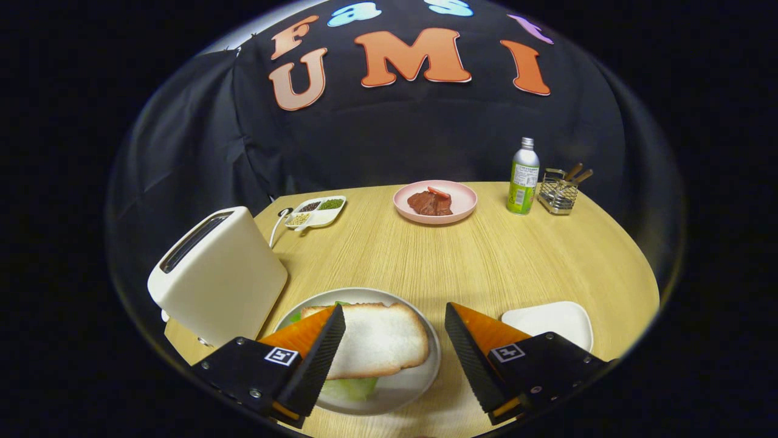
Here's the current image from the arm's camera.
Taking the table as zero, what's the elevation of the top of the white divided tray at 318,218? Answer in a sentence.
Its top is 0.9 inches up.

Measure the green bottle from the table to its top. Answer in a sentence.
I'd say 7.7 inches.

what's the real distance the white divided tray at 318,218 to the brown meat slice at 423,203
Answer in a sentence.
I'd say 10.3 inches.

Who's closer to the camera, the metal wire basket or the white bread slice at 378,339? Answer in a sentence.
That would be the white bread slice.

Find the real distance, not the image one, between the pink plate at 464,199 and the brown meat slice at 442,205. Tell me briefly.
~2.9 inches

